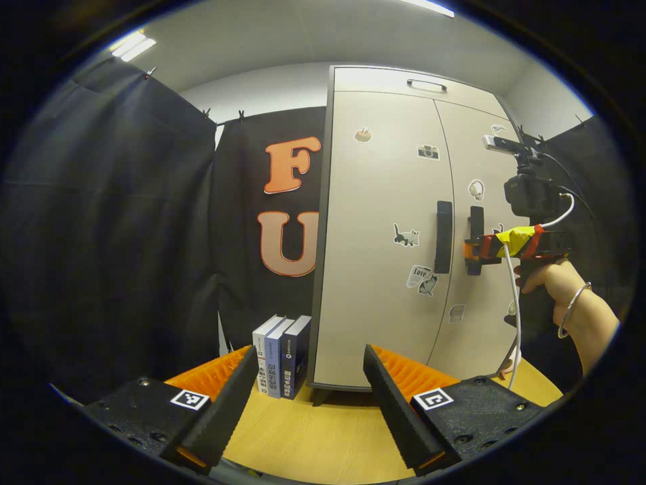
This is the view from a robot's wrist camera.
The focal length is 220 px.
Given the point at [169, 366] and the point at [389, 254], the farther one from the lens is the point at [169, 366].
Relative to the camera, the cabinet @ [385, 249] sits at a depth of 39.9 cm.
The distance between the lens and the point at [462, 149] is 37.2 cm.
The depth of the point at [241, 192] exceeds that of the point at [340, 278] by 56.0 cm.
